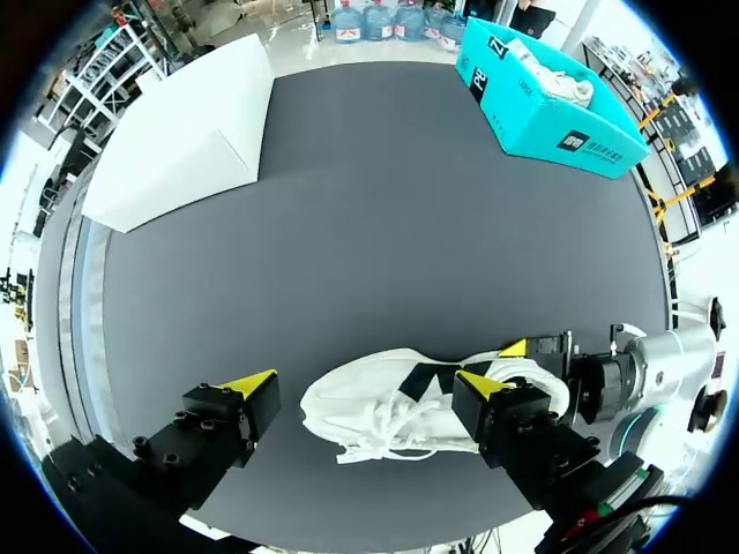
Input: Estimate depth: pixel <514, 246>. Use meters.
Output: 0.305 meters
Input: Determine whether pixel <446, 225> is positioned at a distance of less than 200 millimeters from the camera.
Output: nope
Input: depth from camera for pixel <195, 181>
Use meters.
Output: 0.274 meters
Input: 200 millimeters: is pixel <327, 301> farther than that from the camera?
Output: yep
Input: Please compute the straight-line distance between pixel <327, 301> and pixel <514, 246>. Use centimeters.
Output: 27.3 centimeters
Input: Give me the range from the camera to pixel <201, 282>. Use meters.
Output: 0.308 meters
